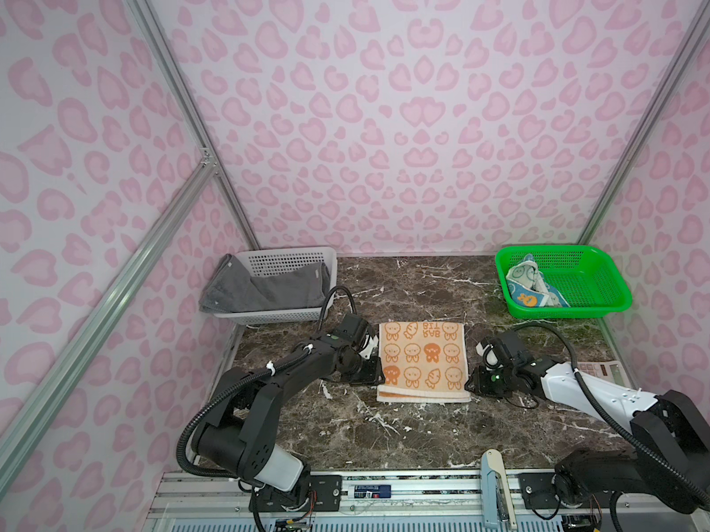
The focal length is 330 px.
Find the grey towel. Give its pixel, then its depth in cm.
(229, 288), 97.7 cm
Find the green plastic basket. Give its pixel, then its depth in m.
(593, 286), 1.123 m
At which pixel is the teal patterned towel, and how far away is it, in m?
(527, 287), 1.062 m
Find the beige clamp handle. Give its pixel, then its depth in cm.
(492, 463), 75.6 cm
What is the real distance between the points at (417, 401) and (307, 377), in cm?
40.3
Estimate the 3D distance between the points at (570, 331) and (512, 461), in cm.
44.0
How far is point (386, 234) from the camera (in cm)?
120.1
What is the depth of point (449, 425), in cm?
84.7
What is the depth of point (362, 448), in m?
0.814
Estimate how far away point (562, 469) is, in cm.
66.7
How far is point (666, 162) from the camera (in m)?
0.862
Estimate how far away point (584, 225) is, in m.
1.169
